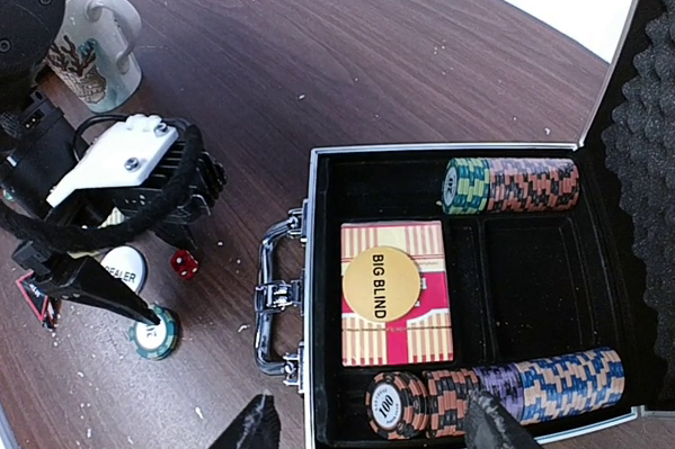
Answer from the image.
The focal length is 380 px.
[request] If the cream ceramic mug were slid to the red die, which way would it move in the image, down or up?
[reply] down
[request] If the robot moves its gripper to the left, does the gripper head toward the cream ceramic mug? Return a boolean.
[reply] true
[request] In terms of horizontal position, is the red die to the right of the gripper? Return a boolean.
[reply] false
[request] Determine whether a 300mm forward translation of the gripper moves the fingertips beyond the point level with the red die. Return a boolean.
[reply] true
